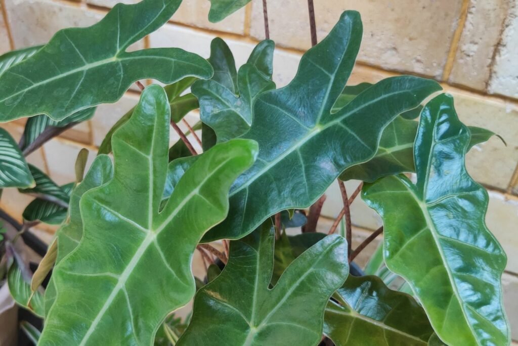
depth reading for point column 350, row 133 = 25.5 in.
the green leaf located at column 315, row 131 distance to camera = 26.4 in.
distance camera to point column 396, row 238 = 24.7 in.
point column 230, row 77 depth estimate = 31.8 in.
